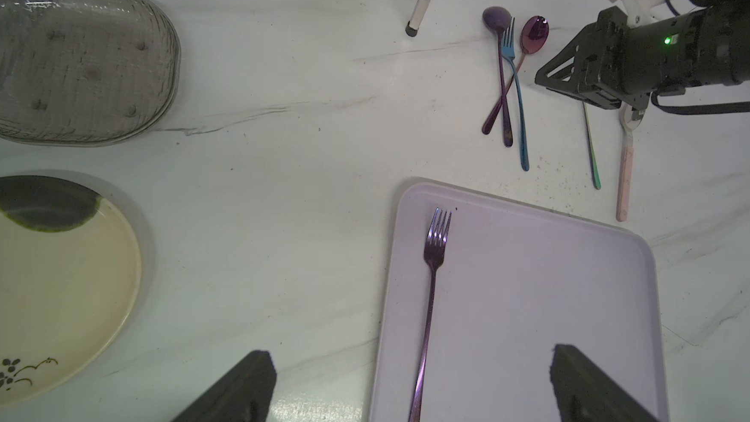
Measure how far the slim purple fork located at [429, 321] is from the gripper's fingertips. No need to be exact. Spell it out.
Nine inches.
